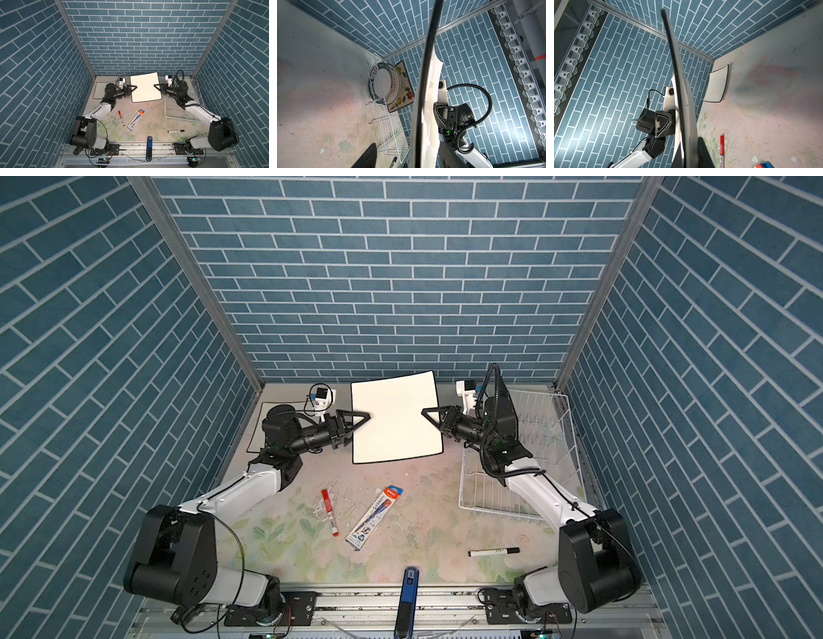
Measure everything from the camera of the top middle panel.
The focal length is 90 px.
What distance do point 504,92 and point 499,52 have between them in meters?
0.255

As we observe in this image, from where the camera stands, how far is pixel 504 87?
2.077 ft

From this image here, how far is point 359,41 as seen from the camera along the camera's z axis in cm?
55.2

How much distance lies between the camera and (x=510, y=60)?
621 mm

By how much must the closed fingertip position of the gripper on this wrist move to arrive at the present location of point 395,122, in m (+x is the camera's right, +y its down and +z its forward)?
(-0.086, 0.145, 0.560)

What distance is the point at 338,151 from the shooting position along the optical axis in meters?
0.273

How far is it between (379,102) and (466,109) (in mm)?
345

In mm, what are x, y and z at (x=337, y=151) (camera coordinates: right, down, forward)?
(-203, 158, 269)

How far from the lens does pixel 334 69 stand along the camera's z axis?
0.342 metres

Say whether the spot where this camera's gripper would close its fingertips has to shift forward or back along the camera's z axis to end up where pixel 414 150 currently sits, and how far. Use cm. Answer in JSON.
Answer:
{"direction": "back", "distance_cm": 4.2}

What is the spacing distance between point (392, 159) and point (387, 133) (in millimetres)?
126

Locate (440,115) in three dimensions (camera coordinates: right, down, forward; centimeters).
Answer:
(8.3, 5.7, 24.0)

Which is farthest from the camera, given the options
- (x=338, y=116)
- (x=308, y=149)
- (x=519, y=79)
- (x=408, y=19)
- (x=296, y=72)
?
(x=519, y=79)

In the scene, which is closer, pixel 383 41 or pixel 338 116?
pixel 338 116

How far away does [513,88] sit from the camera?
62.1cm

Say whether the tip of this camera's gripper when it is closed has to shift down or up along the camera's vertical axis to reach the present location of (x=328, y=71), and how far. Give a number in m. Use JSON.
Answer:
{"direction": "up", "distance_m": 0.118}

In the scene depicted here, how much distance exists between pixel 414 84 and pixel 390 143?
1.429 feet

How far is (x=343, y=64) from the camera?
390 millimetres

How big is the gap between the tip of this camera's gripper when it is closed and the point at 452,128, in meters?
0.191

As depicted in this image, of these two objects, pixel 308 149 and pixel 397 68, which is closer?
pixel 308 149

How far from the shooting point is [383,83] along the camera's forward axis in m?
0.439

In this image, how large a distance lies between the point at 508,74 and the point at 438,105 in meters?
0.723

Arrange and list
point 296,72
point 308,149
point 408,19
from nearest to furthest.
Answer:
1. point 308,149
2. point 296,72
3. point 408,19

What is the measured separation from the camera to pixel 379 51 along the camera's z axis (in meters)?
0.732

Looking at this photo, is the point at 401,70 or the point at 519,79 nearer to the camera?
the point at 401,70

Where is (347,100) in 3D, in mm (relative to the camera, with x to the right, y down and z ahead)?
(-226, 30, 355)

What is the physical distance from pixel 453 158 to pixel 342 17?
55.2 cm
